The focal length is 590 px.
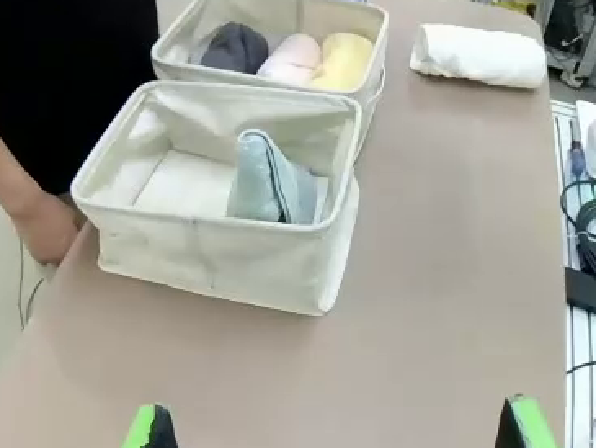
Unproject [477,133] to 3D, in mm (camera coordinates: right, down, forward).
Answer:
(266, -137, 848)

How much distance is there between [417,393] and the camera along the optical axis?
57.6cm

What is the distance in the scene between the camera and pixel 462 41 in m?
0.894

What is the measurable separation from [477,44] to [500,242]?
1.189ft

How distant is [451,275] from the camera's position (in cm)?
67.4

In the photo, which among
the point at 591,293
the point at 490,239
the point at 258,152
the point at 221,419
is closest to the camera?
the point at 258,152

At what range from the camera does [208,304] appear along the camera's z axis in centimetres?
63.9

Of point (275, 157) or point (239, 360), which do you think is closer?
point (275, 157)

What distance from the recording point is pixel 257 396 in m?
0.571

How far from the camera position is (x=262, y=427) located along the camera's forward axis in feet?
1.803

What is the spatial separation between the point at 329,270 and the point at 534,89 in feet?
1.825

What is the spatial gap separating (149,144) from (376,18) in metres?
0.368

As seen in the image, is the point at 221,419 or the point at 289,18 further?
the point at 289,18

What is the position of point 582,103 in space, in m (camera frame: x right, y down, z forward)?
(0.601, -0.262, 1.142)

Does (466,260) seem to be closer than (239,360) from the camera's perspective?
No

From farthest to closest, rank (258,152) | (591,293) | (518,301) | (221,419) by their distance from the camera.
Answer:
(591,293)
(518,301)
(221,419)
(258,152)

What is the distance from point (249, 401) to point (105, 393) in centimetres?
14.9

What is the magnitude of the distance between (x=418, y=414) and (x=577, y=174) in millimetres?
661

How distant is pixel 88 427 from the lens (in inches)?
21.27

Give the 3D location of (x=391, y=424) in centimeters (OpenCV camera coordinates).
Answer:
(9.1, 19.6, 55.3)

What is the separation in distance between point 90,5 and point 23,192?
261mm

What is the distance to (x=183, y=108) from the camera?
720mm

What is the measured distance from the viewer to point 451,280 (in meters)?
0.669
